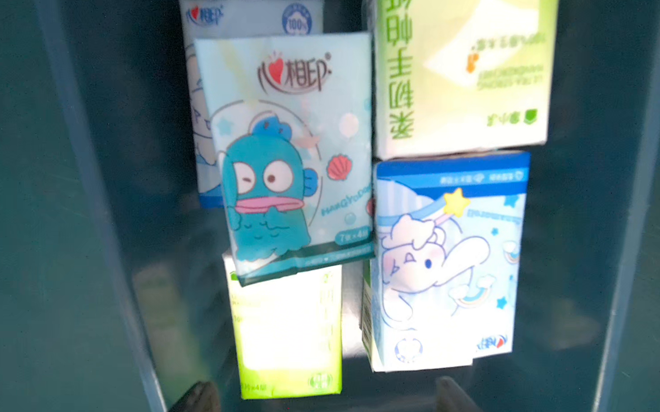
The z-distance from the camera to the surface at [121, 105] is ninety-three millimetres.
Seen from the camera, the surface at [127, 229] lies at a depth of ninety-four millimetres.
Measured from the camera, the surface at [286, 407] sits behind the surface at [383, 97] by ninety millimetres.
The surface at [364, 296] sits one hundred sixty-two millimetres from the camera.
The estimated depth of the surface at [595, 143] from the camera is one hundred one millimetres.
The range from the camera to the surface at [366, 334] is one hundred fifty-five millimetres.
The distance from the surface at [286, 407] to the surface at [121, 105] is one hundred seventy-four millimetres.
